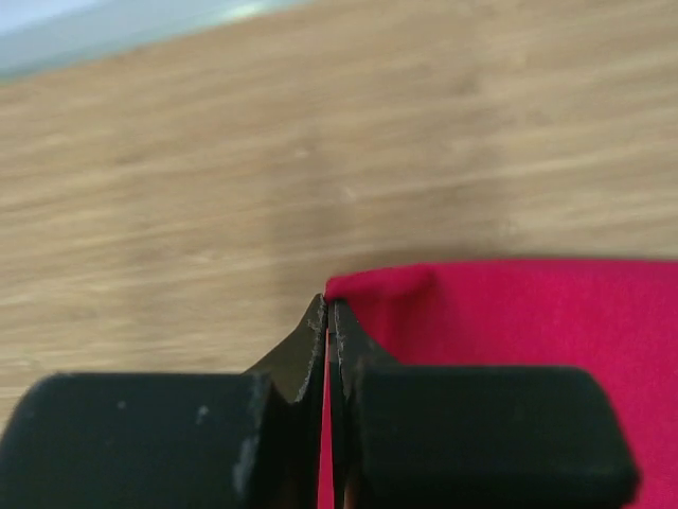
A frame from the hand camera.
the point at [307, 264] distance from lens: 0.172 m
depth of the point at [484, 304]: 0.152 m
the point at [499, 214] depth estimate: 0.156 m
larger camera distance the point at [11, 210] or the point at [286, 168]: The point at [11, 210]
